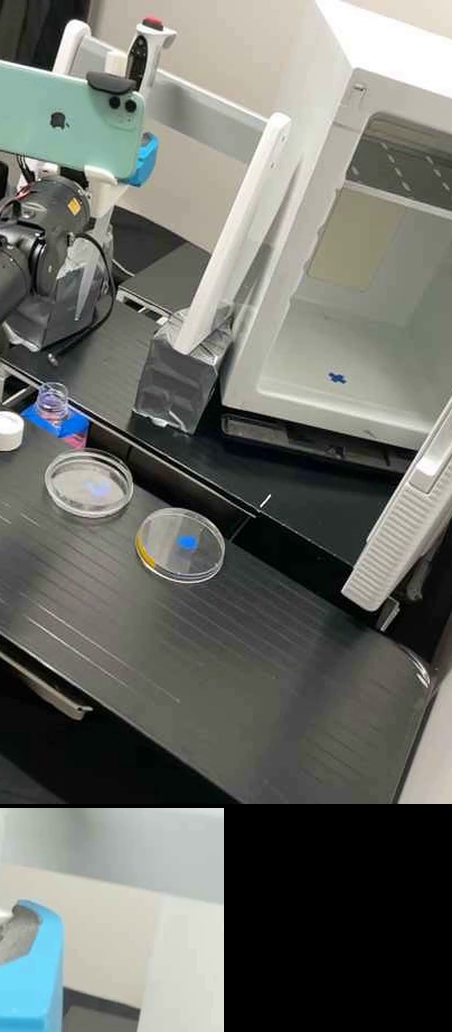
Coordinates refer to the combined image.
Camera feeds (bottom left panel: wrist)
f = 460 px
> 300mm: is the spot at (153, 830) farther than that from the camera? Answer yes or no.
no
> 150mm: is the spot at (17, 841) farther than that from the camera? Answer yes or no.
yes
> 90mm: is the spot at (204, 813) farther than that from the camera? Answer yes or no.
yes
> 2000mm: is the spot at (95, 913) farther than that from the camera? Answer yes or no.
no
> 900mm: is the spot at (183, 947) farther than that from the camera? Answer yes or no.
no
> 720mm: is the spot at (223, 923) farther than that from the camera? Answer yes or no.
no
